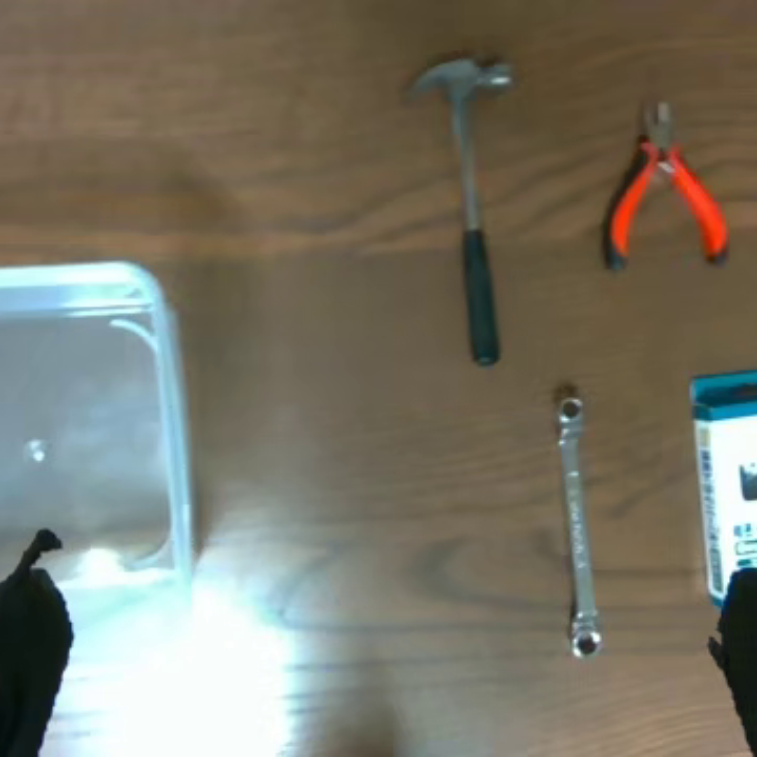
[request] How far past the fingertips, in the pointing direction, is the small wrench? Reply in plain English.
[reply] Close to 25.2 cm.
[request] How much reach is still needed along the approach axis to get level with the hammer? Reply in plain English.
[reply] 38.0 cm from the fingertips.
[request] Give me the side offset to the hammer, measured from the fingertips. Reply in plain English.
[reply] 4.3 cm to the right to line up with the hammer.
[request] How far above or below the gripper's pointing line does the hammer sit in the in-hand camera? Reply in plain English.
[reply] Looks like 6.5 cm up.
[request] You're trying to reach the small wrench. Move left or right? Reply in plain English.
[reply] I'm going with right.
